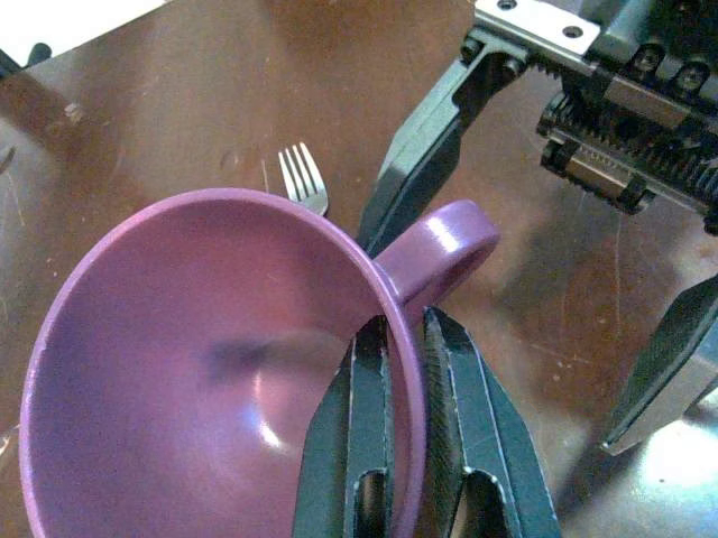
### Compute the norm of the vector from point (x=460, y=65) to point (x=366, y=416). Answer in centimeters.
10.6cm.

### Looking at this photo, what's the depth of point (x=157, y=409)? Answer in centimeters.
13.3cm.

### Give me the direct distance from point (x=157, y=409) to point (x=386, y=40). Answer in centimeters.
31.4cm.

### In this picture, how far from the camera is point (x=366, y=416)? Answer in centimeters.
7.4cm.

### Straight-line distance, point (x=314, y=68) to point (x=182, y=288)? Answer in centimeters.
29.1cm.

### Find the depth of point (x=460, y=65). Answer in centimeters.
13.4cm.

